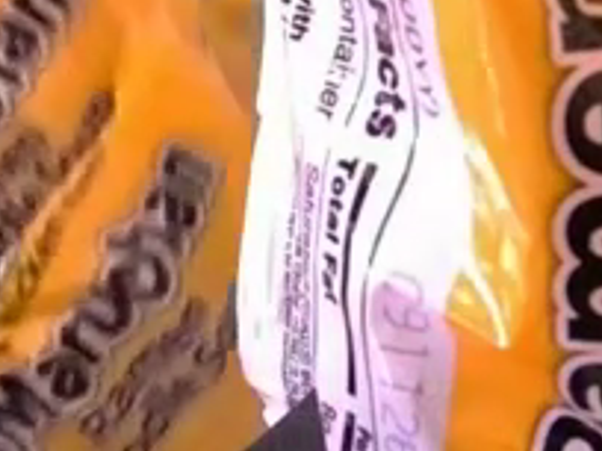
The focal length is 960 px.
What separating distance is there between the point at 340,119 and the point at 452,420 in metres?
0.026

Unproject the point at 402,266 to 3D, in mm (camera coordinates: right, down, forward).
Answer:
(8, 3, 70)

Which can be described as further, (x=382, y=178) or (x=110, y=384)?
(x=110, y=384)

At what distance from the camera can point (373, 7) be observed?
71mm

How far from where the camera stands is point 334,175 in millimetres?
78

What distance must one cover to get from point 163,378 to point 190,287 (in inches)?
0.82

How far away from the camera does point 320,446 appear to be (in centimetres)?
8.6

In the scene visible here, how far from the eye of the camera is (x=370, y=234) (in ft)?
0.240

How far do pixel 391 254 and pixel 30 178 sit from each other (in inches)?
6.54

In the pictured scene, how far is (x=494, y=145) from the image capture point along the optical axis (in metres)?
0.062

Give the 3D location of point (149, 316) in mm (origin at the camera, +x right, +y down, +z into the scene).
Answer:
(-32, 20, 210)

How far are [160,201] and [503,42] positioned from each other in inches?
6.22

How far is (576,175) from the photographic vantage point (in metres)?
0.060

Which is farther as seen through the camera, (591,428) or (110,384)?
(110,384)

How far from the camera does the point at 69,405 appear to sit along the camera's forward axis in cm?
20.3

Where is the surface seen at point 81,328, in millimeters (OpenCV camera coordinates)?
(-45, 21, 202)

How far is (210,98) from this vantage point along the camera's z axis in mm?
221

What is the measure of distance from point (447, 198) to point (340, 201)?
0.013 m

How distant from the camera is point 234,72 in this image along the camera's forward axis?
0.245 m
